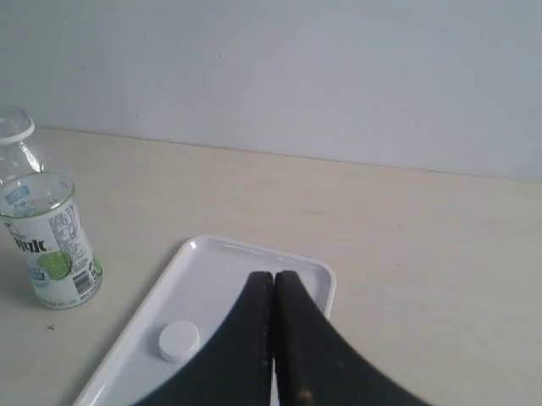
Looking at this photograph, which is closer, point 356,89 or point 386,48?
point 386,48

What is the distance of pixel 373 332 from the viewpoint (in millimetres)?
437

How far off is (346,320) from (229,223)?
20.4 centimetres

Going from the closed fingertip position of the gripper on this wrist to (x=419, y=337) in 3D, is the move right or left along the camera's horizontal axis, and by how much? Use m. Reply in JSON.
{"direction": "right", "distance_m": 0.153}

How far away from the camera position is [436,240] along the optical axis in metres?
0.545

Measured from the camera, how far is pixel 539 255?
0.528 m

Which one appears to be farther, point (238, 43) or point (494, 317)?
point (238, 43)

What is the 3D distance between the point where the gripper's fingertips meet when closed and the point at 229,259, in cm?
39.9

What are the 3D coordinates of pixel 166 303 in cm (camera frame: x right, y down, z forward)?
(-11.3, 12.8, 46.1)

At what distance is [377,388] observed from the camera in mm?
65

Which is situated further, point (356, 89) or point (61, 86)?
point (61, 86)

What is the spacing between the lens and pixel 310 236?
1.800 ft

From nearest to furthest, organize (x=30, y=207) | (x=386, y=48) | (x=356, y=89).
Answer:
1. (x=30, y=207)
2. (x=386, y=48)
3. (x=356, y=89)

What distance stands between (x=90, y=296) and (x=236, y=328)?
17.05 inches

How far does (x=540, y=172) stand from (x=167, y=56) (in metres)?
0.585

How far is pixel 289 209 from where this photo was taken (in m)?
0.592

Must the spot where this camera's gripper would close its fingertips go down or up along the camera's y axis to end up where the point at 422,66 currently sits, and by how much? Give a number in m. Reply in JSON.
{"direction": "up", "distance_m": 0.195}

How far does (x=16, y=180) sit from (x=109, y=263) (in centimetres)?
17.7

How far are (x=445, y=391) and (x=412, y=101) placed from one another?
1.229 feet

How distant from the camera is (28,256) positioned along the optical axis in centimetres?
41.1

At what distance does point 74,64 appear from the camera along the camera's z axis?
2.191 ft

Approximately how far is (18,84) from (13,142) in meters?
0.445

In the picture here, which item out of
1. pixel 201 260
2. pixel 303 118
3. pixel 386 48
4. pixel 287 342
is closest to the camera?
pixel 287 342

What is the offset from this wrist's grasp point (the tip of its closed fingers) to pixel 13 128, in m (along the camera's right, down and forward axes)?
(-0.213, -0.082, 0.227)

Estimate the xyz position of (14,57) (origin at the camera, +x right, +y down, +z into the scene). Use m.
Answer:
(-0.412, -0.210, 0.682)

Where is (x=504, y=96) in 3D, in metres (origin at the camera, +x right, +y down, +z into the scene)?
(0.314, -0.121, 0.565)

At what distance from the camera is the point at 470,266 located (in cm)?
51.0
